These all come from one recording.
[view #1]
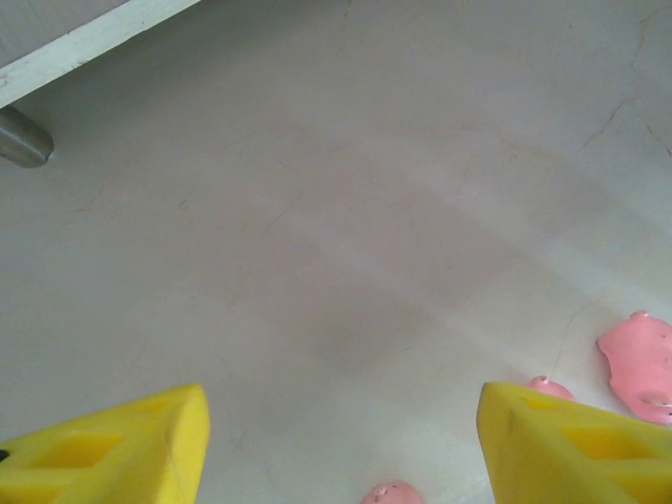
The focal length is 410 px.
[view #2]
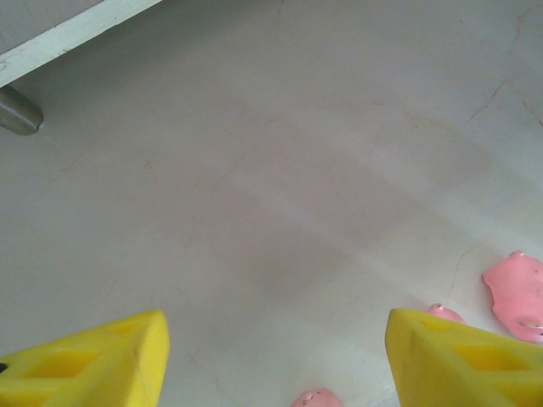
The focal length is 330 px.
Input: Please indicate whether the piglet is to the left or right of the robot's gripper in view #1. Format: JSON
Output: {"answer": "right"}
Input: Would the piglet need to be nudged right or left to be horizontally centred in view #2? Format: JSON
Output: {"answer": "left"}
